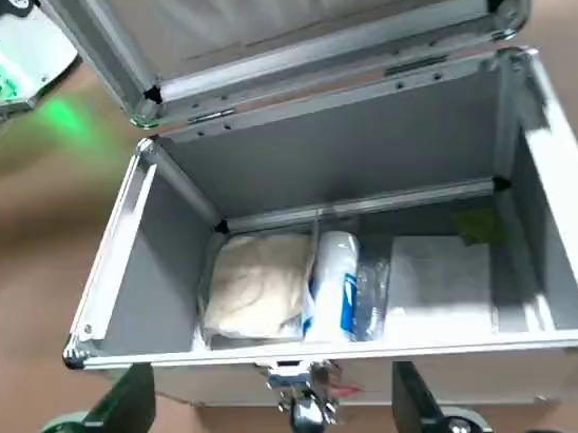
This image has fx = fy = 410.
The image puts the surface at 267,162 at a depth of 30 centimetres.
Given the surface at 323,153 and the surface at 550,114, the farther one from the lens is the surface at 323,153.
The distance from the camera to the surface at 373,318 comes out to 28 centimetres.
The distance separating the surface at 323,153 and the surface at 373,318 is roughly 12 centimetres.
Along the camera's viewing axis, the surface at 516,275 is 26 centimetres out.
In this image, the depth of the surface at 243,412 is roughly 28 centimetres.
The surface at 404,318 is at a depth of 27 centimetres.
